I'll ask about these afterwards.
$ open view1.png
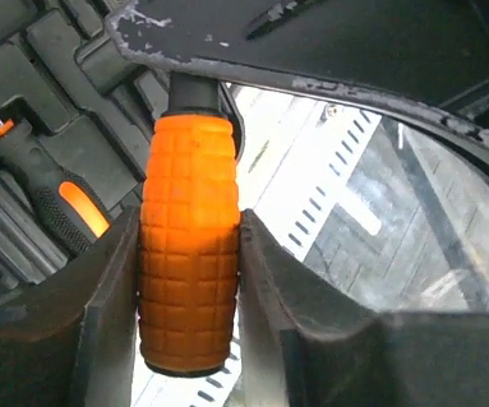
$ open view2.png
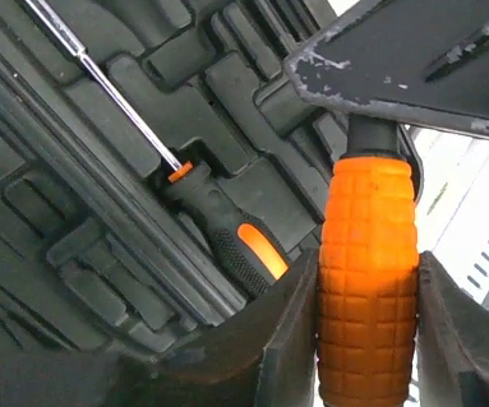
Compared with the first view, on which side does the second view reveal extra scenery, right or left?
left
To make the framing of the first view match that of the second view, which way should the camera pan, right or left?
left
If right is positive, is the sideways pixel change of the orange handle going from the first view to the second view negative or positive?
positive
